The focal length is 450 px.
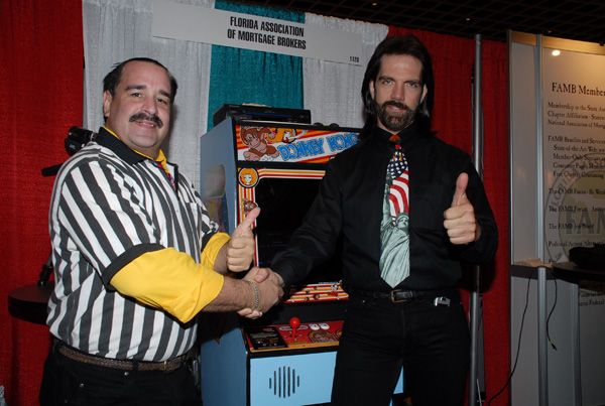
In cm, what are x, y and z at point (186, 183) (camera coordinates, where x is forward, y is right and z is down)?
(210, -54, -9)

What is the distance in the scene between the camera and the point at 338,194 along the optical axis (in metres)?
2.10

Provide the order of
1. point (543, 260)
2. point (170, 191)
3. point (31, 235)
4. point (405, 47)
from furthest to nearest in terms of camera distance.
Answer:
point (543, 260) > point (31, 235) > point (405, 47) > point (170, 191)

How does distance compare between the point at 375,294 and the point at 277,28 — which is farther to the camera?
the point at 277,28

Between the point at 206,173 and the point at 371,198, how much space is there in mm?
1303

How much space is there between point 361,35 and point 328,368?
2610 millimetres

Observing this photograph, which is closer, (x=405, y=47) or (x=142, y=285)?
(x=142, y=285)

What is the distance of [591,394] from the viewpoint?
338cm

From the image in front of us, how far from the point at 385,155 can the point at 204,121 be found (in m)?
1.61

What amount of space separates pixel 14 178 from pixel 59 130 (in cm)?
39

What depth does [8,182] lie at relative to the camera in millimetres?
2697

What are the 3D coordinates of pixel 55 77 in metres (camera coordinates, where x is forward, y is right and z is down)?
(2.82, -1.53, -0.78)

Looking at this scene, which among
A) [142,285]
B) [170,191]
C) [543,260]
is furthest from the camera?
[543,260]

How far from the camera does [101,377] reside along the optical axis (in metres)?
1.52

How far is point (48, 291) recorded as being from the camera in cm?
236

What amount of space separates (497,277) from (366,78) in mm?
2414

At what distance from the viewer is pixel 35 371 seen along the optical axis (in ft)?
8.95

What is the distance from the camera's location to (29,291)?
2340mm

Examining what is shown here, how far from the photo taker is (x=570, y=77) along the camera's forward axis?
11.1 ft

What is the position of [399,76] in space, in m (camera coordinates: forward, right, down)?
(2.10, 0.45, -0.59)

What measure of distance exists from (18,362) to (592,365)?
391 centimetres

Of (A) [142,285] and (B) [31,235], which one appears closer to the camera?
(A) [142,285]

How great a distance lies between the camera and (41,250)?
2.76 meters
